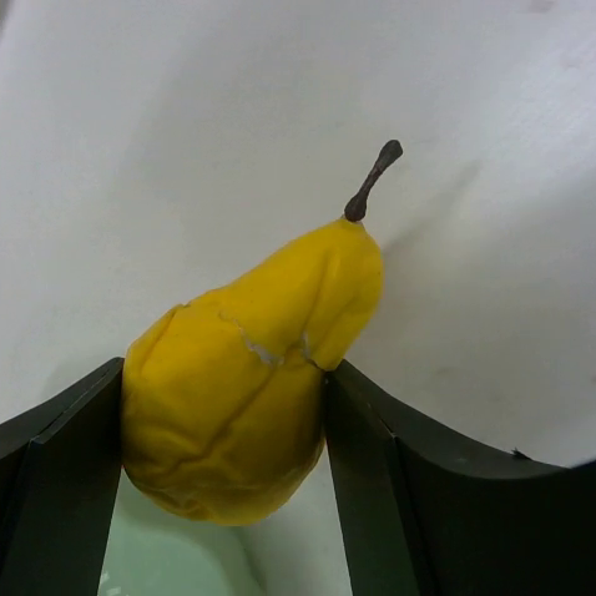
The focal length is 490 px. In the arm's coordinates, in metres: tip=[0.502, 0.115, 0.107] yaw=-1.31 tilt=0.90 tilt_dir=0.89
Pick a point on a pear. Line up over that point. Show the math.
Pear: pixel (222, 427)
Going straight down, the gripper lands at: (344, 319)
Gap right in the image ≈ 0.024 m, ignoring height (the point only appears left of the landing spot because of the viewpoint)
Gap up in the image ≈ -0.001 m
Image right, in the arm's axes = (cos(yaw), sin(yaw)) = (cos(-1.31), sin(-1.31)) = (0.258, -0.966)
Image up, in the arm's axes = (-sin(yaw), cos(yaw)) = (0.966, 0.258)
Move = gap right × image right + gap up × image up = 0.024 × (0.258, -0.966) + (-0.001) × (0.966, 0.258) = (0.005, -0.023) m
Goal = tip + move = (0.502, 0.115) + (0.005, -0.023) = (0.507, 0.092) m
Length of the move = √(0.005² + (-0.023)²) = 0.024 m
Lined up already (within 0.02 m)? 0.024 ≥ 0.02, so no
